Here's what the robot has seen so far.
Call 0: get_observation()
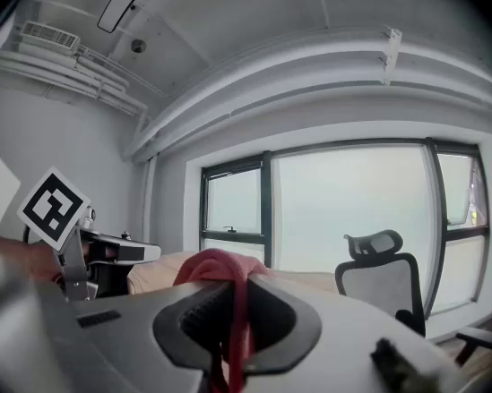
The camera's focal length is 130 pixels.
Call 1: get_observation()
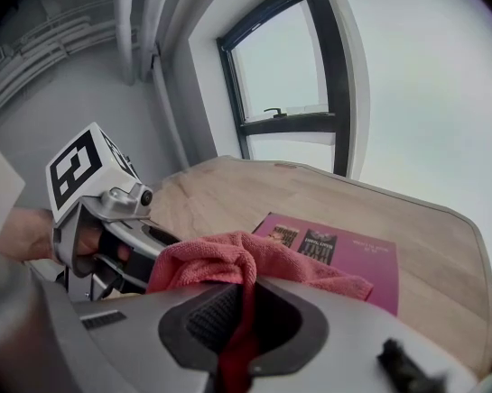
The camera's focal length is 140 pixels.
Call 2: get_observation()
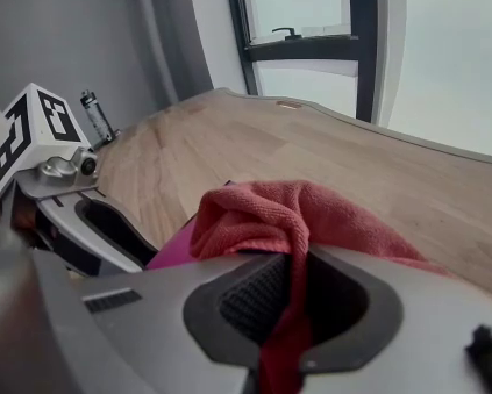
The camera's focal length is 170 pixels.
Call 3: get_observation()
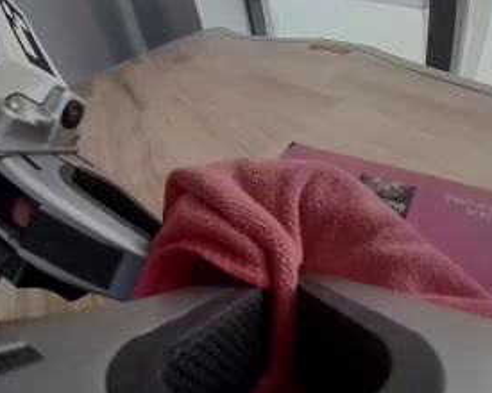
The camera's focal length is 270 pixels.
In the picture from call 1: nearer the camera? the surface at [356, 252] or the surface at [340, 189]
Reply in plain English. The surface at [356, 252] is closer to the camera.
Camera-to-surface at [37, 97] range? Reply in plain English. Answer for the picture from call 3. About 0.13 metres from the camera.
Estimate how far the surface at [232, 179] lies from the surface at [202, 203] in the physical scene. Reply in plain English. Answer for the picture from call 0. Just about 0.52 metres.
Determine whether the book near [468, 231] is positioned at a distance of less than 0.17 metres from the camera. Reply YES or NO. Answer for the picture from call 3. YES
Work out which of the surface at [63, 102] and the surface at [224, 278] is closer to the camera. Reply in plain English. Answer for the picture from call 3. It's the surface at [224, 278].
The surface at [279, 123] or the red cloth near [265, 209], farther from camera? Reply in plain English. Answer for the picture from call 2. I think the surface at [279, 123].
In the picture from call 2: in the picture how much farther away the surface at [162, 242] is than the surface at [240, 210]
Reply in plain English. It's 0.15 metres deeper.
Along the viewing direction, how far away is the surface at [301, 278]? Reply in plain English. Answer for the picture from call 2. That's 0.10 metres.
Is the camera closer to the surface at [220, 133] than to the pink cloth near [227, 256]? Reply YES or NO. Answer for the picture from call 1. NO
